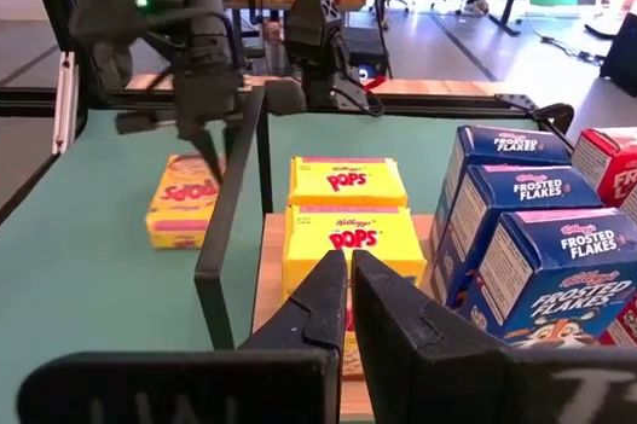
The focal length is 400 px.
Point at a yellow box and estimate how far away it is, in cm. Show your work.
Location: (335, 181)
Endpoints: (290, 181), (401, 181)
Size in the image = 401 − 290 = 111 px
Physical size ≈ 6.7 cm
Distance from the camera = focal length × physical size / size in the image = 400 × 6.7 / 111 = 24.1 cm
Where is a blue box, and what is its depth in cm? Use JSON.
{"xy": [502, 187], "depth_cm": 23.6}
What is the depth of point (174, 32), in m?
0.351
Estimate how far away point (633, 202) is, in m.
0.259
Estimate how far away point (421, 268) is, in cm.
19.5
